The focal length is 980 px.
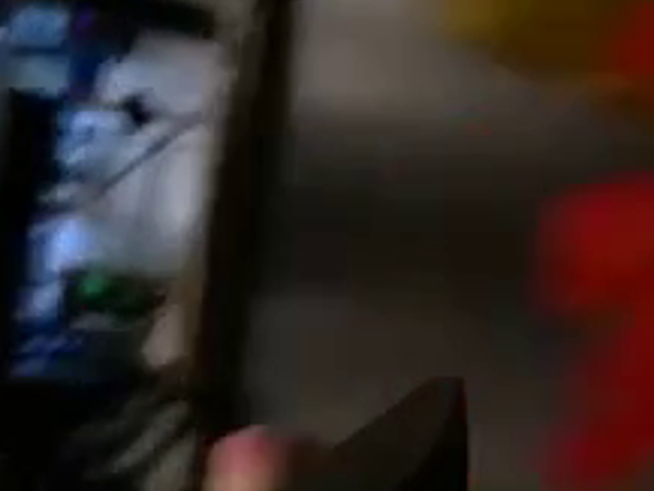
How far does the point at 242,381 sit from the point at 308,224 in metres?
0.116

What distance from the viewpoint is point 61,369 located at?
1.089 meters

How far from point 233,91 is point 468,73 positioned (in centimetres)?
32.1

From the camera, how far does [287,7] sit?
2.182ft

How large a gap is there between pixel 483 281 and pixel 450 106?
90 mm

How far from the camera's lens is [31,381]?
3.482ft

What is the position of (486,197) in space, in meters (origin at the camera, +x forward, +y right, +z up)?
(0.364, 0.060, 0.018)

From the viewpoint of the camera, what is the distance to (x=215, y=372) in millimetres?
636

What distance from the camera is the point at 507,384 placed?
32.6 cm

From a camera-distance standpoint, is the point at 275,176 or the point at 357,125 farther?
the point at 275,176

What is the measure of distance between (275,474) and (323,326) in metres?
0.078

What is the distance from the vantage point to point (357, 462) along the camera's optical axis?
0.082m

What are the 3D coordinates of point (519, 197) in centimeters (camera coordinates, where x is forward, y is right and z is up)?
(34.2, 6.9, 1.7)

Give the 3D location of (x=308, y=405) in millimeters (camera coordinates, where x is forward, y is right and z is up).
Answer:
(498, -7, -79)

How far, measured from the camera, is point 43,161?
110.5cm

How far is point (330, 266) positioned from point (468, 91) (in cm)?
14.5

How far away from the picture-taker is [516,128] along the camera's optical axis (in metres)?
0.353

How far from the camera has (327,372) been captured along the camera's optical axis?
484mm

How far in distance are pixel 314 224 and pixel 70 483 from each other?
24.4cm
